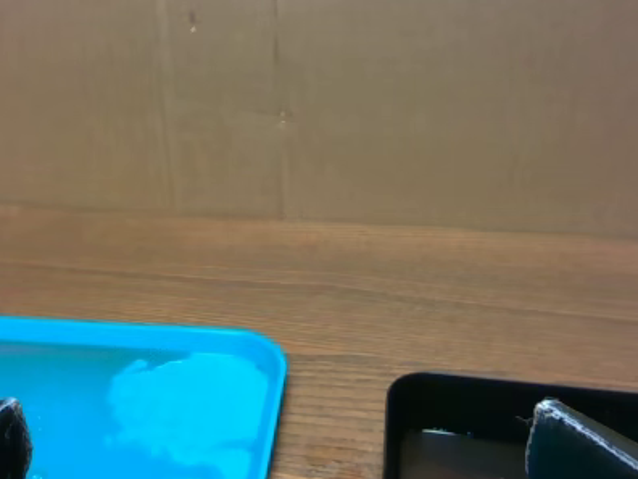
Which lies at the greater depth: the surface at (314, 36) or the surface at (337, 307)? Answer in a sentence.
The surface at (314, 36) is deeper.
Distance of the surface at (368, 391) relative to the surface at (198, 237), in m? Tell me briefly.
Just about 0.314 m.
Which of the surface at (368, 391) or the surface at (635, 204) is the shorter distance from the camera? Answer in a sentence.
The surface at (368, 391) sits closer.
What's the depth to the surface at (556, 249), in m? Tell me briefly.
0.574 m.
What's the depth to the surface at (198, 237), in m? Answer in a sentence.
It's about 0.610 m away.
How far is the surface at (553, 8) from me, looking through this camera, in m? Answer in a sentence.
It's 0.514 m away.
